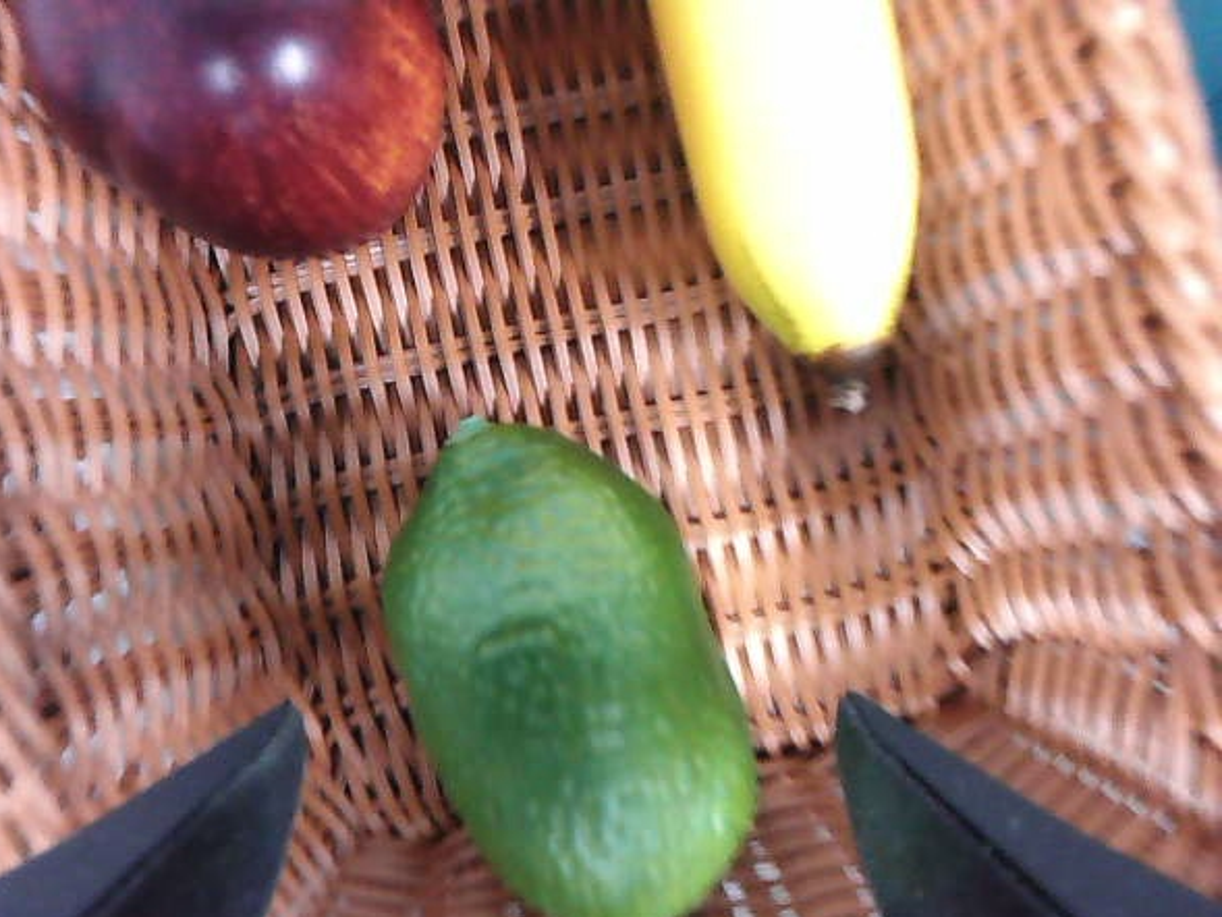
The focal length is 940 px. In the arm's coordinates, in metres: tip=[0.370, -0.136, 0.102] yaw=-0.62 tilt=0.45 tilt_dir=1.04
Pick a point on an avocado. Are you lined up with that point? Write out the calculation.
Avocado: pixel (563, 675)
Spot straight below the gripper: (585, 710)
Error right in the image ≈ -0.003 m
Error up in the image ≈ 0.005 m
Image right, in the arm's axes = (cos(yaw), sin(yaw)) = (cos(-0.62), sin(-0.62)) = (0.814, -0.581)
Image up, in the arm's axes = (-sin(yaw), cos(yaw)) = (0.581, 0.814)
Move = error right * image right + error up * image up = -0.003 * (0.814, -0.581) + 0.005 * (0.581, 0.814) = (0.000, 0.006) m
New position = tip + move = (0.370, -0.136) + (0.000, 0.006) = (0.370, -0.130) m
Distance to move = sqrt(0.000^2 + 0.006^2) = 0.006 m
Lined up (within 0.02 m)? 0.006 < 0.02, so yes
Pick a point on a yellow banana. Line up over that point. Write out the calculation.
Yellow banana: pixel (797, 156)
Spot straight below the gripper: (585, 710)
Error right in the image ≈ 0.035 m
Error up in the image ≈ 0.087 m
Image right, in the arm's axes = (cos(yaw), sin(yaw)) = (cos(-0.62), sin(-0.62)) = (0.814, -0.581)
Image up, in the arm's axes = (-sin(yaw), cos(yaw)) = (0.581, 0.814)
Move = error right * image right + error up * image up = 0.035 * (0.814, -0.581) + 0.087 * (0.581, 0.814) = (0.079, 0.050) m
New position = tip + move = (0.370, -0.136) + (0.079, 0.050) = (0.449, -0.086) m
Distance to move = sqrt(0.079^2 + 0.050^2) = 0.093 m
Lined up already (within 0.02 m)? 0.093 >= 0.02, so no
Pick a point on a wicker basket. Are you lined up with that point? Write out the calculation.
Wicker basket: pixel (1057, 521)
Spot straight below the gripper: (585, 710)
Error right in the image ≈ 0.080 m
Error up in the image ≈ 0.029 m
Image right, in the arm's axes = (cos(yaw), sin(yaw)) = (cos(-0.62), sin(-0.62)) = (0.814, -0.581)
Image up, in the arm's axes = (-sin(yaw), cos(yaw)) = (0.581, 0.814)
Move = error right * image right + error up * image up = 0.080 * (0.814, -0.581) + 0.029 * (0.581, 0.814) = (0.082, -0.023) m
New position = tip + move = (0.370, -0.136) + (0.082, -0.023) = (0.452, -0.159) m
Distance to move = sqrt(0.082^2 + (-0.023)^2) = 0.085 m
Lined up (within 0.02 m)? 0.085 >= 0.02, so no
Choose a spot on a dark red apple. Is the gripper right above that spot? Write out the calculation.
Dark red apple: pixel (237, 115)
Spot straight below the gripper: (585, 710)
Error right in the image ≈ -0.051 m
Error up in the image ≈ 0.089 m
Image right, in the arm's axes = (cos(yaw), sin(yaw)) = (cos(-0.62), sin(-0.62)) = (0.814, -0.581)
Image up, in the arm's axes = (-sin(yaw), cos(yaw)) = (0.581, 0.814)
Move = error right * image right + error up * image up = -0.051 * (0.814, -0.581) + 0.089 * (0.581, 0.814) = (0.010, 0.102) m
New position = tip + move = (0.370, -0.136) + (0.010, 0.102) = (0.380, -0.034) m
Distance to move = sqrt(0.010^2 + 0.102^2) = 0.102 m
Lined up (within 0.02 m)? 0.102 >= 0.02, so no
